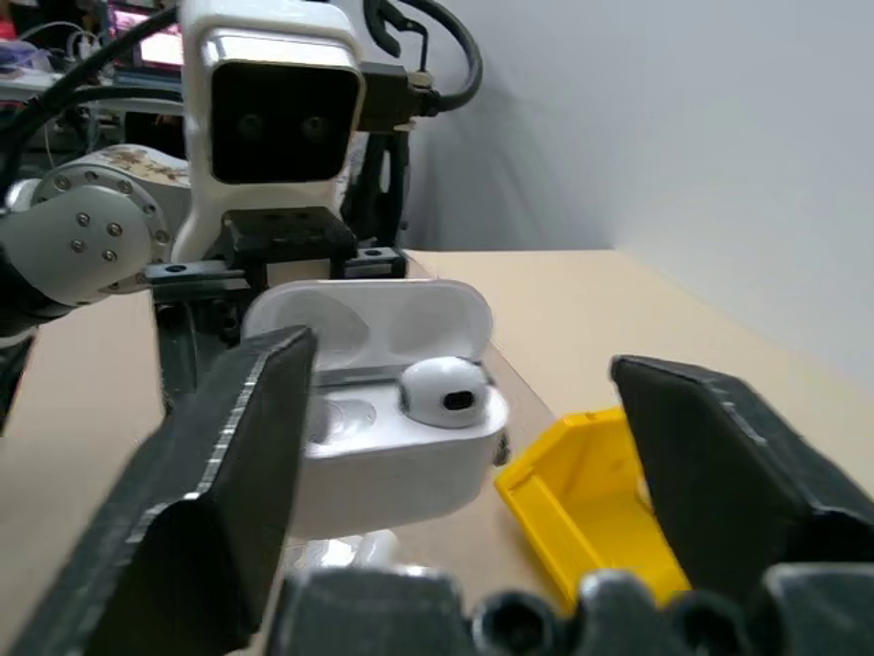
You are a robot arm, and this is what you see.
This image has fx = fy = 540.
> What would you say the width of the half-seated earbud located at 445,386 is (centimeters)?
1.8 cm
> If I'm looking through this camera, how far away is the half-seated earbud located at 445,386 (centimeters)?
11.2 cm
